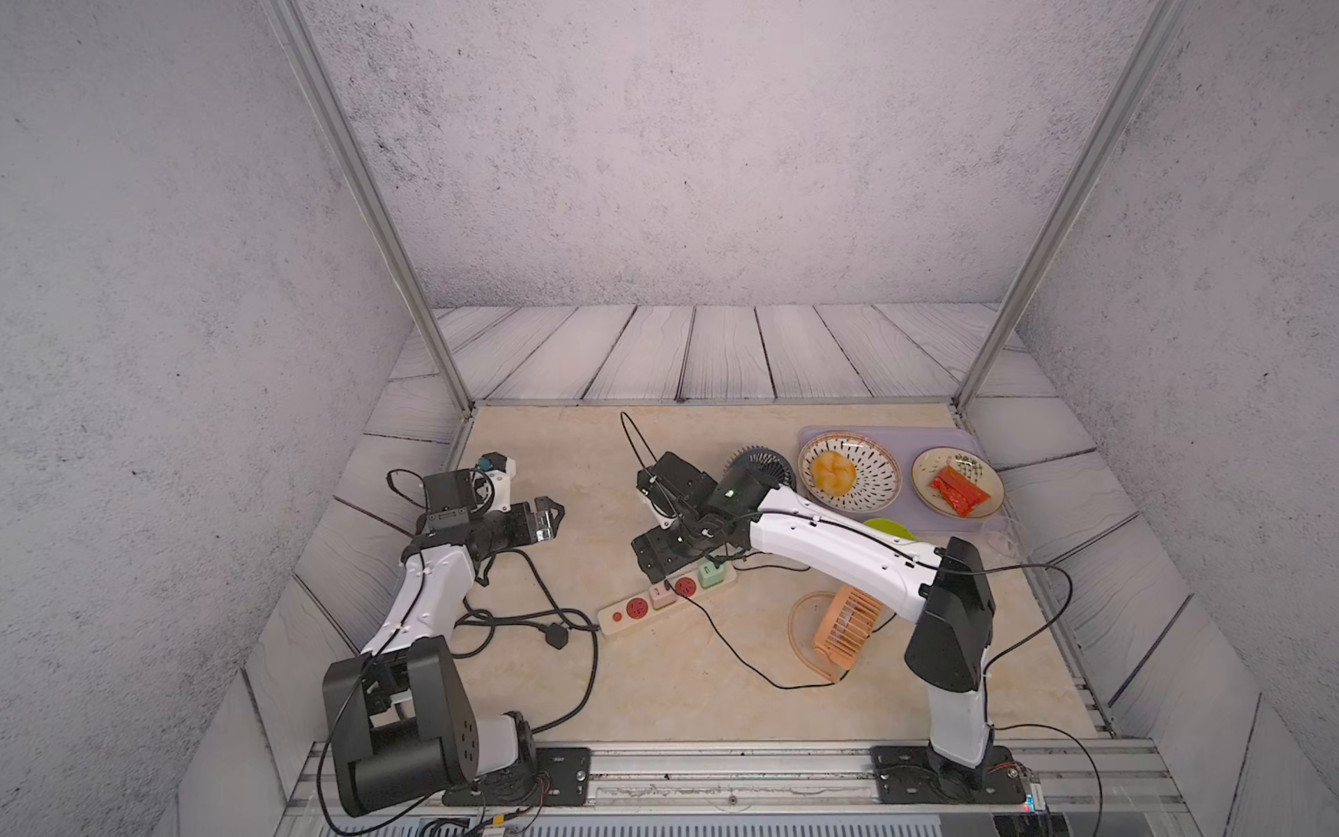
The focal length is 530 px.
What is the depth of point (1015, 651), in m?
0.518
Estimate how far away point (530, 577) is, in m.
0.945
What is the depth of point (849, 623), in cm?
76.0
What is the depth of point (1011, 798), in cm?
72.3
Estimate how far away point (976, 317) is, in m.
1.098
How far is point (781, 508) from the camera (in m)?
0.550
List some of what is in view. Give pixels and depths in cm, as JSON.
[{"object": "dark grey desk fan", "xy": [772, 466], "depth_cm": 97.0}, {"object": "red snack packet", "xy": [949, 485], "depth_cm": 104.2}, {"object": "lilac plastic tray", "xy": [909, 443], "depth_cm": 112.0}, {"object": "beige plate with leaf pattern", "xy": [959, 482], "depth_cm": 106.0}, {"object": "knotted bread roll", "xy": [833, 473], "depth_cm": 105.4}]
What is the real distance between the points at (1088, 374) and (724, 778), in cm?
87.4
